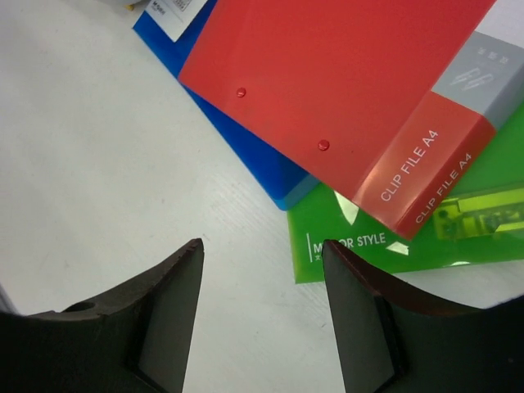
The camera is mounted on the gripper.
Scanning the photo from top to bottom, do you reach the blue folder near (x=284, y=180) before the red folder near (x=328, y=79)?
No
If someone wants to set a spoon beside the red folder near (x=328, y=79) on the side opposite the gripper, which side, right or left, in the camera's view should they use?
Right
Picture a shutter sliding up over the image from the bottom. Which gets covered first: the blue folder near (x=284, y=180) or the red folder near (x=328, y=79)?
The blue folder
